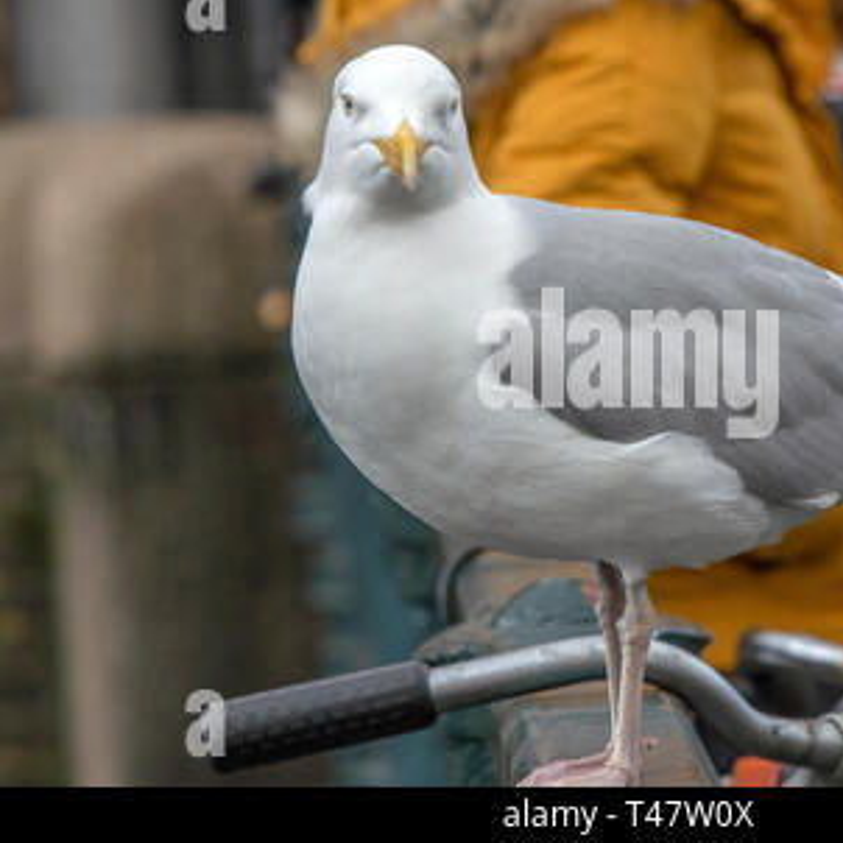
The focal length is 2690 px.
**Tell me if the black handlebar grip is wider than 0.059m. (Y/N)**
N

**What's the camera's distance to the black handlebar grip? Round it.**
1.3m

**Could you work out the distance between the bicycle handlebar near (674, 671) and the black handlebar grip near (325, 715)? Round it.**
0.2m

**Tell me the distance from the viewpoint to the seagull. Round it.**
1.2m

